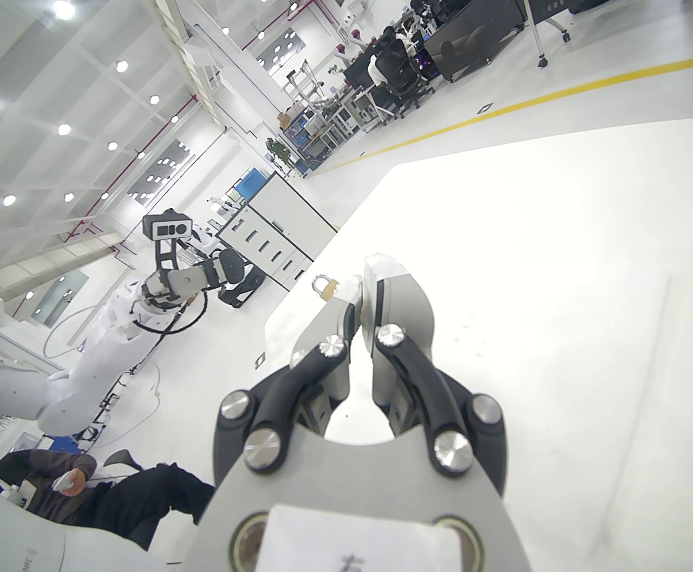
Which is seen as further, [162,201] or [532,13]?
[162,201]

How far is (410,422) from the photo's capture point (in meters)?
0.075

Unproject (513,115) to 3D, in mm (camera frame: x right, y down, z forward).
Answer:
(1214, -1189, 1942)

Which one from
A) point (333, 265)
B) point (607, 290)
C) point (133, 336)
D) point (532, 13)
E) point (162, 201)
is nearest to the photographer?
point (607, 290)

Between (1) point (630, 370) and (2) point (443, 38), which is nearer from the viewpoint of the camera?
(1) point (630, 370)

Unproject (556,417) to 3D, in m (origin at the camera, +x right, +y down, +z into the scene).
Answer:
(0.142, 0.103, 0.177)

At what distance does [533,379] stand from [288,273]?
206.7 centimetres

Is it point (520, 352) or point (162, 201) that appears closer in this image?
point (520, 352)

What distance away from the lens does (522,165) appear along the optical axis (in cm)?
36.6

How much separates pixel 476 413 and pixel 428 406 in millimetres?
14

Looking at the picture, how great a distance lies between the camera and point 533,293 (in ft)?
0.794

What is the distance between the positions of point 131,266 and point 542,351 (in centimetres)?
662.1

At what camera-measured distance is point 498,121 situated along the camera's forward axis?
2042mm

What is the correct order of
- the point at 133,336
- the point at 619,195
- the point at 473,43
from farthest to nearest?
the point at 473,43 → the point at 133,336 → the point at 619,195

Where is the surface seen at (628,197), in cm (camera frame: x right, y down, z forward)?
(25.5, -6.8, 23.0)

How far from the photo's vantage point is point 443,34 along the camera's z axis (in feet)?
10.834

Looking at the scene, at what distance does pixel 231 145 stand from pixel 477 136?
5.354 metres

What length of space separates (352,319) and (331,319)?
11 millimetres

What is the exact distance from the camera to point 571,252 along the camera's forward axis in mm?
239

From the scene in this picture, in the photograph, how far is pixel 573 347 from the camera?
0.194 meters

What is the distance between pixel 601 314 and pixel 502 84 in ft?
10.387

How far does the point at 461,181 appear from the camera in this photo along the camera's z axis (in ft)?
1.491

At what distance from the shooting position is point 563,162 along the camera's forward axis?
0.315m
